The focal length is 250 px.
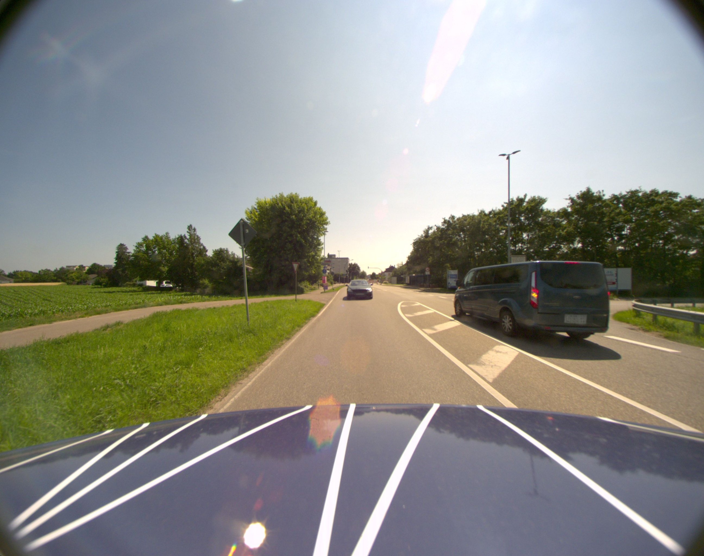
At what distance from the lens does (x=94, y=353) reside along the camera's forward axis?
5.93 m

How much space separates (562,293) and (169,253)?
234 feet

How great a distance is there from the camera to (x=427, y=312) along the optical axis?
11795 millimetres

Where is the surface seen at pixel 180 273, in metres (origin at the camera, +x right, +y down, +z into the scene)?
(-33.06, -1.44, 47.25)

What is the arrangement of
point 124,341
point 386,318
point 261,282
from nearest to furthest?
point 124,341 → point 386,318 → point 261,282

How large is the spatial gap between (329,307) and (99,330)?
31.9ft

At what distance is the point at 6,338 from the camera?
360 inches

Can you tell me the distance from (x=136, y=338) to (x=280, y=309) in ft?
19.3

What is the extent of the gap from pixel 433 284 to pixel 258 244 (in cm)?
2785

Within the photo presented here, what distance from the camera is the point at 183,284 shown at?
50.0 m

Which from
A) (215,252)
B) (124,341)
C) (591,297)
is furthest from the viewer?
(215,252)

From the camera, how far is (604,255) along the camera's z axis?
29.3m

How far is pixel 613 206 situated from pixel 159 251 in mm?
81101

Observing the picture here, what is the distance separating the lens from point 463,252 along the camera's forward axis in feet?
111

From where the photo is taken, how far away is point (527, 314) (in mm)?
5770

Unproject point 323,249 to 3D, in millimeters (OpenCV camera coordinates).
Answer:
(-4684, -4809, 38068)

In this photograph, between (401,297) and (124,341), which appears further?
(401,297)

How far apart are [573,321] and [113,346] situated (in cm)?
1092

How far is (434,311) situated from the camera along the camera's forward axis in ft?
40.5

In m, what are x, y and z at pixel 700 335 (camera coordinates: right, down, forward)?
(9.48, 1.50, 6.75)

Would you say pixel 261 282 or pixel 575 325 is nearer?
pixel 575 325

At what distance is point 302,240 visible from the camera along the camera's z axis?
31.8 meters

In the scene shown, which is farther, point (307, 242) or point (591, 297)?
point (307, 242)
